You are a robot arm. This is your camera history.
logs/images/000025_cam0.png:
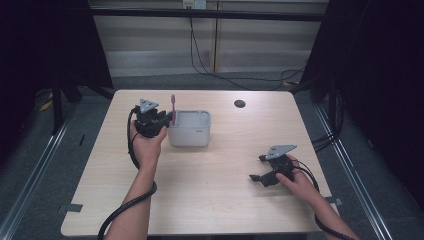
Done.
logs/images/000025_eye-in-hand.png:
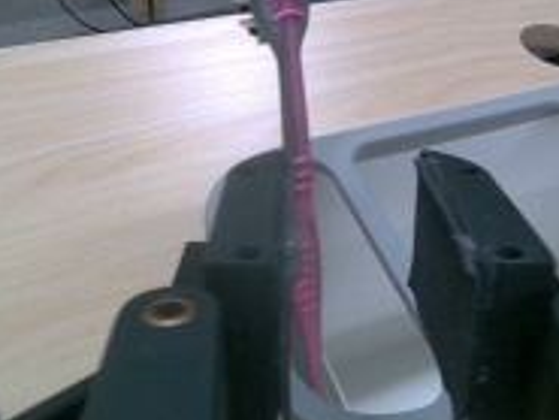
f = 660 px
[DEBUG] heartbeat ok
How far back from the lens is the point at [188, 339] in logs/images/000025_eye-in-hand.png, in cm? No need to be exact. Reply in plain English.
Approximately 7 centimeters.
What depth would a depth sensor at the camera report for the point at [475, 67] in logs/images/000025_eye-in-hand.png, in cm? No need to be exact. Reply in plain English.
39 centimeters.
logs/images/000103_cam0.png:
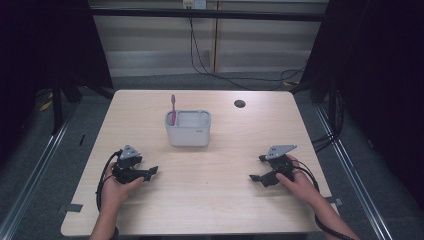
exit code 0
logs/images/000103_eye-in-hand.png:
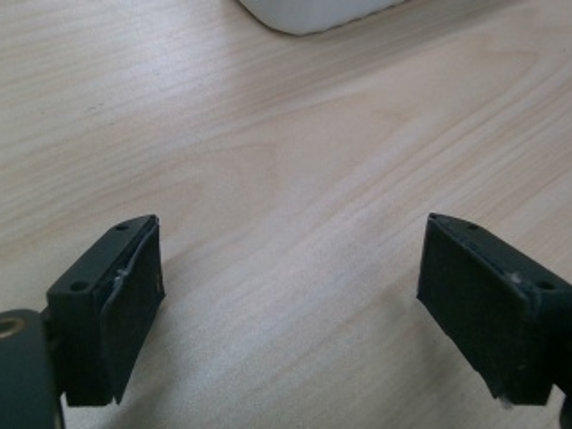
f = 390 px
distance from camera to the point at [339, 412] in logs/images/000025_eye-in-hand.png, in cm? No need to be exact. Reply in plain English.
About 12 centimeters from the camera.
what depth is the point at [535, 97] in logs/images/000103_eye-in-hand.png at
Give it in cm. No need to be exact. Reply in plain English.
It's roughly 17 centimeters from the lens.
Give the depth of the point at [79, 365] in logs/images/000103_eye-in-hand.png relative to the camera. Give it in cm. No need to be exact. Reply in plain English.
I'd estimate 6 centimeters.
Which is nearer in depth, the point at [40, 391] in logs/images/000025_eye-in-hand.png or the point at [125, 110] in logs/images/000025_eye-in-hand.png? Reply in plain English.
The point at [40, 391] in logs/images/000025_eye-in-hand.png sits closer.
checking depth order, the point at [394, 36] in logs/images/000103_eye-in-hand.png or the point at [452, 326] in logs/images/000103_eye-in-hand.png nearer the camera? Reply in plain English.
the point at [452, 326] in logs/images/000103_eye-in-hand.png
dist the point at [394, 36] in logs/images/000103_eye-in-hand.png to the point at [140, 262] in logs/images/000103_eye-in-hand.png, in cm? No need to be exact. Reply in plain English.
The distance is about 16 centimeters.
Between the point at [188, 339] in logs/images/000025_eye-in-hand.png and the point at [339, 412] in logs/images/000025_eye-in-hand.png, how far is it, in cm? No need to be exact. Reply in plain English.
The distance is about 6 centimeters.
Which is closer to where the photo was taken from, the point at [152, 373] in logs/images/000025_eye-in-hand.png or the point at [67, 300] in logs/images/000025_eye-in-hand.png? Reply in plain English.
The point at [152, 373] in logs/images/000025_eye-in-hand.png.
